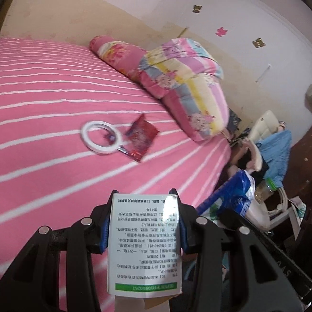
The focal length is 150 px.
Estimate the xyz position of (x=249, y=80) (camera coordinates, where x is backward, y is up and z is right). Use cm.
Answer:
(-138.7, 93.4, 119.3)

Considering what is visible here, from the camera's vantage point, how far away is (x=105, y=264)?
175 millimetres

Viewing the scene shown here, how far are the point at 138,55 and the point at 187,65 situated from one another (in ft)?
1.23

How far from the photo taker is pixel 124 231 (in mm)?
79

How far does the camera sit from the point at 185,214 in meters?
0.09

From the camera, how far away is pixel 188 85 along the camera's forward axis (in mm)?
673

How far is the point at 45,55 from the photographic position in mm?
472

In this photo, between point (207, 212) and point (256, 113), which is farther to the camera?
point (256, 113)

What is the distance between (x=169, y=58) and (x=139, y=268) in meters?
0.81

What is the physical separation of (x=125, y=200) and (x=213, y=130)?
2.249 ft

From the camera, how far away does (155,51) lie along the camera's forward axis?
0.67m

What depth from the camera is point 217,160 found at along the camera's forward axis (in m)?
0.78

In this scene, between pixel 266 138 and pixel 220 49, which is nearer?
pixel 266 138

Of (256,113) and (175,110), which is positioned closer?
(175,110)

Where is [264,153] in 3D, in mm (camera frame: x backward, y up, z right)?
(-1044, 25, 951)

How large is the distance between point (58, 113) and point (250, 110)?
6.282 ft

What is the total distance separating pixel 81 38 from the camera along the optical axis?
107.0 cm
